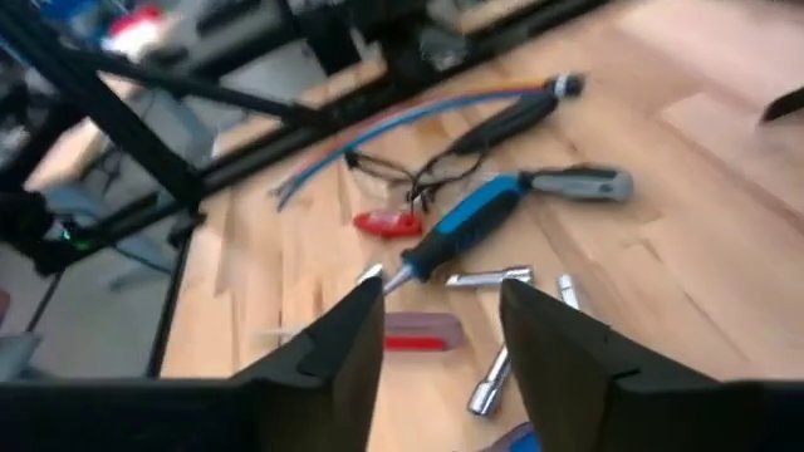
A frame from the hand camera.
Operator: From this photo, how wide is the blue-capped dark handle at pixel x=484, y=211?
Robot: 3.5 cm.
